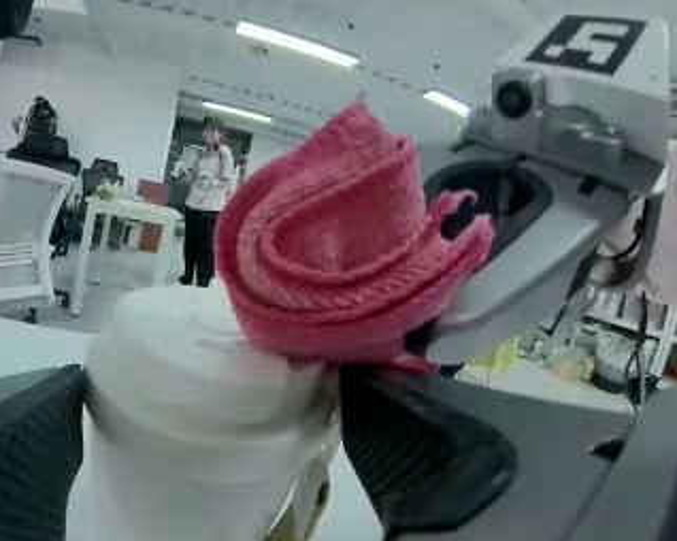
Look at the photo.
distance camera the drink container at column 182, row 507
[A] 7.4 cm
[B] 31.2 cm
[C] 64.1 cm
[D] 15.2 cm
[A] 7.4 cm
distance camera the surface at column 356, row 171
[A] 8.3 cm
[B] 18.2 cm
[A] 8.3 cm
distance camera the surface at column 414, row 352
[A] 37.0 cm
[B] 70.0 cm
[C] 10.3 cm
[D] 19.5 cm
[C] 10.3 cm
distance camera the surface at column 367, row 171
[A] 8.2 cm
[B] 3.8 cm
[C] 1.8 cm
[A] 8.2 cm
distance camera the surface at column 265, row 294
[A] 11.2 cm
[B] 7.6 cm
[B] 7.6 cm
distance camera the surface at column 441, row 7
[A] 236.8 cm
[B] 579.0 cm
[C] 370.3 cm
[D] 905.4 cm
[A] 236.8 cm
